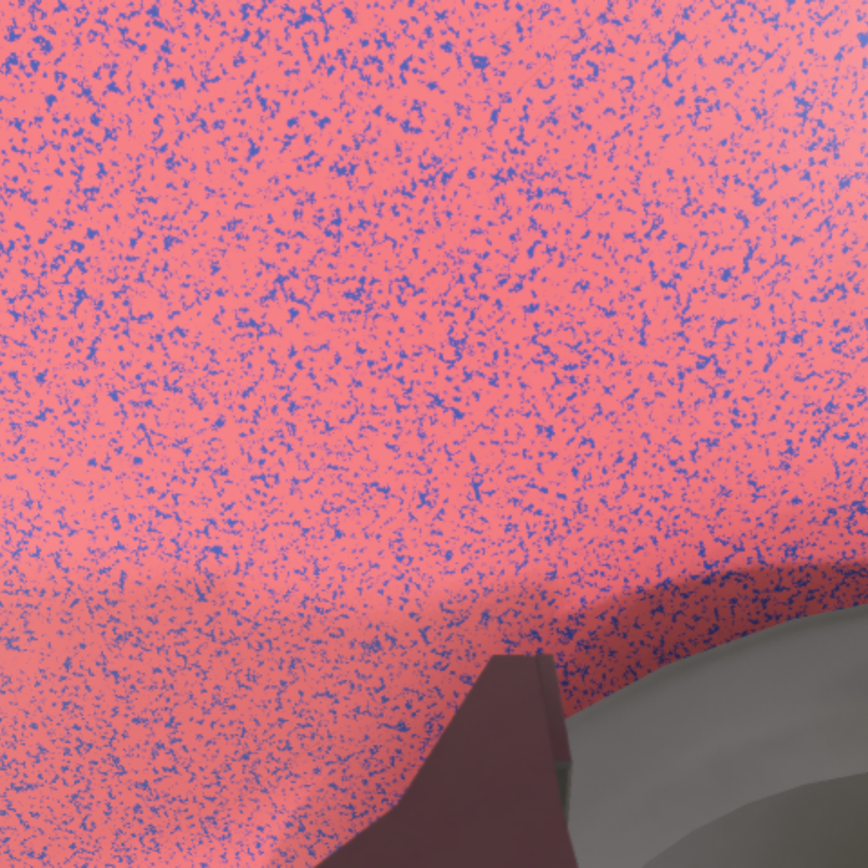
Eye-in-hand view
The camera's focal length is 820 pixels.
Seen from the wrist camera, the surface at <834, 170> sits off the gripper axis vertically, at 0.066 m up.
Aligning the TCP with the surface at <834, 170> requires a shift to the right.
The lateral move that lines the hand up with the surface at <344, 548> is 0.064 m left.
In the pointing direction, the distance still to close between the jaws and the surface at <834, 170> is 0.057 m.
